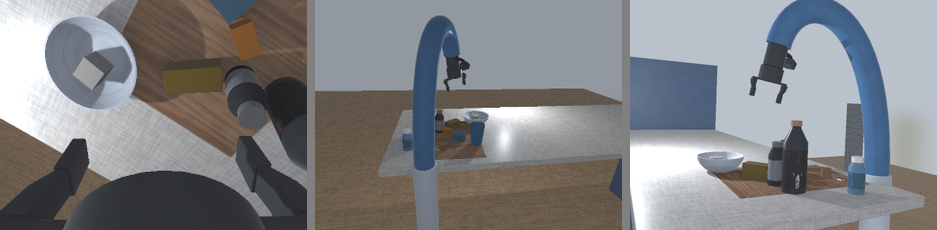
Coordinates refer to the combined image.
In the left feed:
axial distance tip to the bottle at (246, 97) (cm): 12
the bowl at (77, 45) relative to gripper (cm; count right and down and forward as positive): [-14, -2, 26]
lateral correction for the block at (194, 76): right
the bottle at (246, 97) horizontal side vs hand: right
